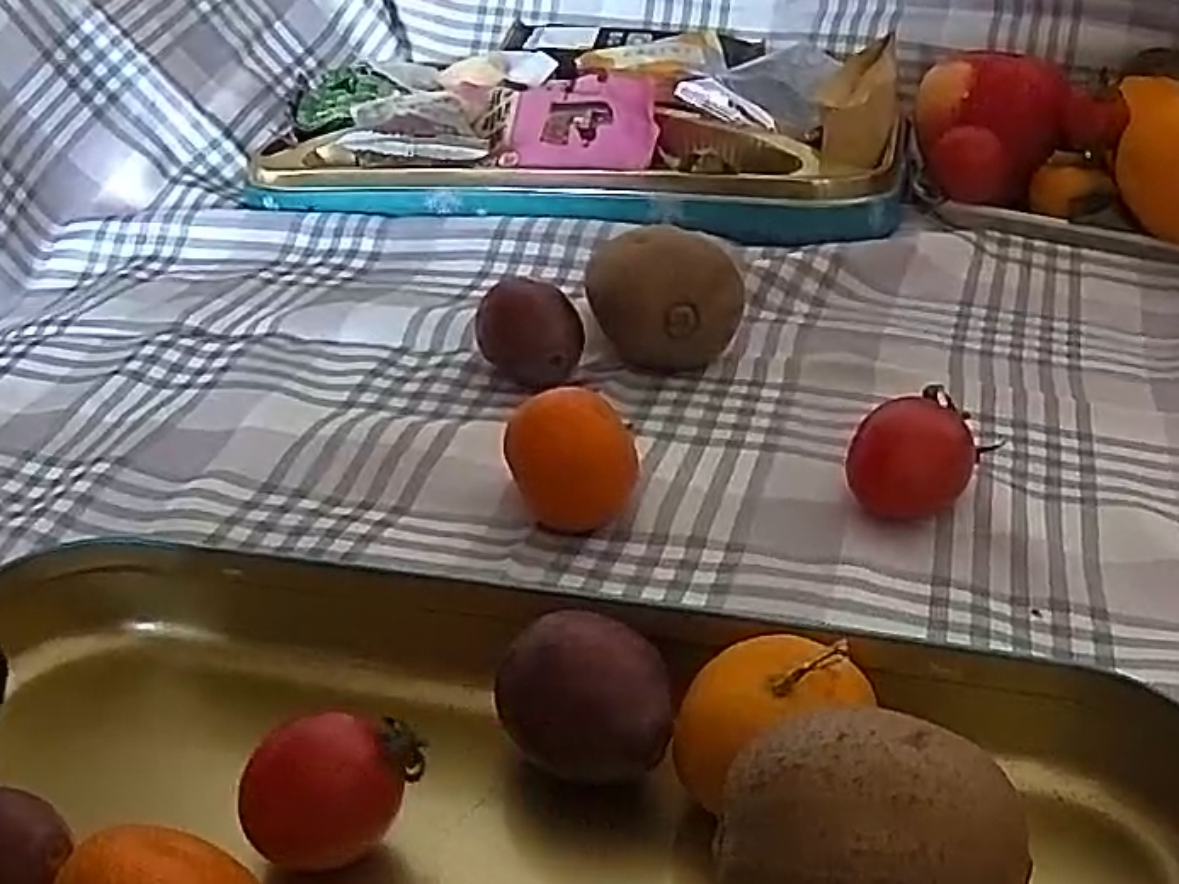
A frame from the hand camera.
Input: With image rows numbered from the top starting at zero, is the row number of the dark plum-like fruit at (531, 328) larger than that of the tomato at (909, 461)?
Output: No.
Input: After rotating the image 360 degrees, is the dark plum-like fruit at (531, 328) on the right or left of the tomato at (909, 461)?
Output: Left.
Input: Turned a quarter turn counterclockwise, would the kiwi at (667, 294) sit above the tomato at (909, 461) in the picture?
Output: No.
